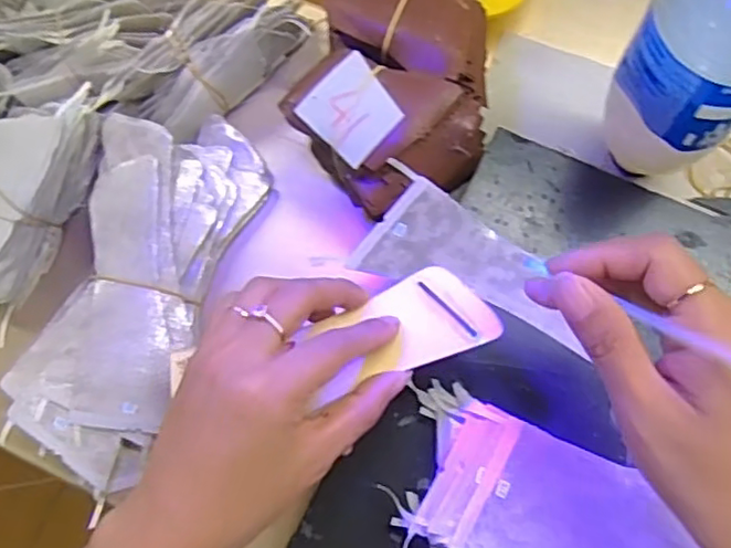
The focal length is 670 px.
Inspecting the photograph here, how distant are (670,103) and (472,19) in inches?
5.18

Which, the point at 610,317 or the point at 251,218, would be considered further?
the point at 251,218

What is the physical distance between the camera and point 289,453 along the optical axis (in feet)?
0.950

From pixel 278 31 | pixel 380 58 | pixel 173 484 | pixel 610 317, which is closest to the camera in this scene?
pixel 610 317

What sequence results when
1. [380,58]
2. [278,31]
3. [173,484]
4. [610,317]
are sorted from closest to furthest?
[610,317] < [173,484] < [380,58] < [278,31]

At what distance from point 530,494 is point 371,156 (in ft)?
0.612

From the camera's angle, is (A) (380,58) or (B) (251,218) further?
(B) (251,218)

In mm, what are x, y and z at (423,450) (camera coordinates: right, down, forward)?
(33, 94, 382)

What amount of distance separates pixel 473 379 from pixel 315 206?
0.152 m

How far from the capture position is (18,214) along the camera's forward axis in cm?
40.3

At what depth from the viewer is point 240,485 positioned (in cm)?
28.3

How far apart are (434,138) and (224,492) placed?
7.91 inches

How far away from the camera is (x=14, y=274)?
16.60 inches

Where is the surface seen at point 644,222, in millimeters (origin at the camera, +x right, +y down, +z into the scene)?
(166, -32, 392)

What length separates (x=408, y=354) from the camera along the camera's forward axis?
0.332 m

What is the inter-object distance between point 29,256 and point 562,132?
34.7 cm

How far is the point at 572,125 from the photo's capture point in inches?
17.06

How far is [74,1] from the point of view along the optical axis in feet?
1.411

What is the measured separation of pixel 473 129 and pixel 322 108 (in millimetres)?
84

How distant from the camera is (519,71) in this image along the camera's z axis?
443mm

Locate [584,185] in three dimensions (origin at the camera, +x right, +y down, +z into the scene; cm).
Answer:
(13.4, -5.6, 40.2)

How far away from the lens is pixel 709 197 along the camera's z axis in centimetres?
41.2
